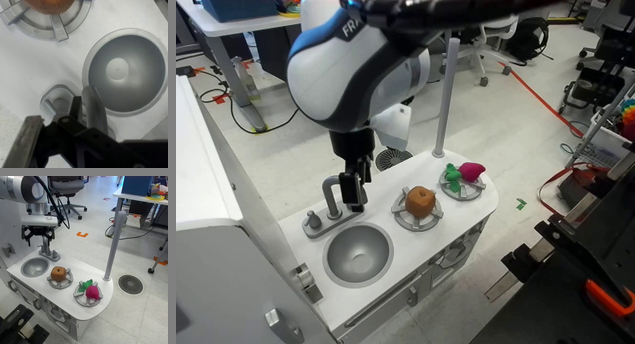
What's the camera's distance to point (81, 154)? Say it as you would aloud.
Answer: Ninety-seven millimetres
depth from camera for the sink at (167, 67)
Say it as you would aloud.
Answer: Three hundred twenty-two millimetres
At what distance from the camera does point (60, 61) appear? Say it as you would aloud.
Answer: Three hundred eleven millimetres
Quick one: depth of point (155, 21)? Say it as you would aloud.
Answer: Three hundred four millimetres
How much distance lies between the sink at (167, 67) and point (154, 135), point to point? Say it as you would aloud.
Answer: One hundred thirty-eight millimetres
